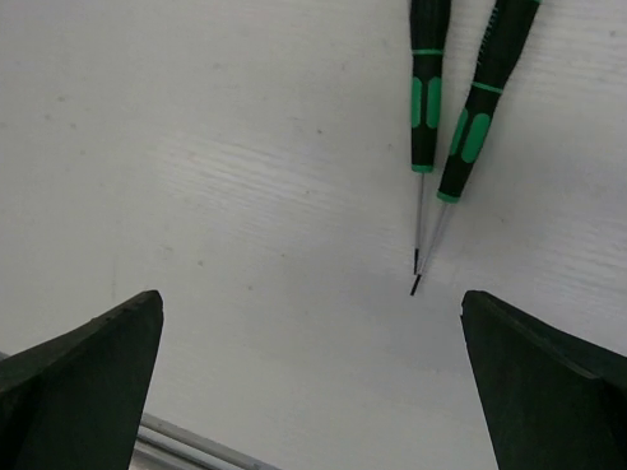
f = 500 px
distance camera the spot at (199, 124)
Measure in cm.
25.5 centimeters

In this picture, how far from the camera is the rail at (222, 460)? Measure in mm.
311 millimeters

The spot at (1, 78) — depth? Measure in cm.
29.0 centimeters

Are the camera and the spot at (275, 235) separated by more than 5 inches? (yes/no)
yes

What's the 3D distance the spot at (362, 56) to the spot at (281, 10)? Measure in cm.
4.4 centimeters

